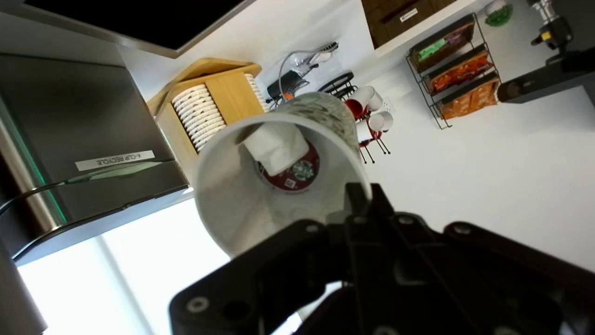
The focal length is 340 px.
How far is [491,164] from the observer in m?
1.784

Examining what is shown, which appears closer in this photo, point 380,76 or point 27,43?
point 27,43

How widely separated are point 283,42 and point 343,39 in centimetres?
27.3

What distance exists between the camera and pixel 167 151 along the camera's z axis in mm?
535

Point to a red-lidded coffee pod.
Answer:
[297,174]

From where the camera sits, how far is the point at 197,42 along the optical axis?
0.587 meters

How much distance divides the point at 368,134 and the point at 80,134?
109.6 centimetres

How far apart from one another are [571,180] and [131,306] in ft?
6.611

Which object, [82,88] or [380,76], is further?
[380,76]

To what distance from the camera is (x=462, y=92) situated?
1651 mm

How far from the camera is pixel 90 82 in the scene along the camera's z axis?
474 mm

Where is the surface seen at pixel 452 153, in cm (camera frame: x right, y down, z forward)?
(81.9, -8.3, 183.8)

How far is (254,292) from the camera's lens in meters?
0.090

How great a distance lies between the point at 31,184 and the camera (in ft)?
1.193

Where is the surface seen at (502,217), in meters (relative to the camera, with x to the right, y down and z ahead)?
(1.069, 0.258, 1.804)

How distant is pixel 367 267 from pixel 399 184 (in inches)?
76.68

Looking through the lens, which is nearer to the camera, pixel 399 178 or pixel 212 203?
pixel 212 203

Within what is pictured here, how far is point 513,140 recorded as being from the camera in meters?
1.732
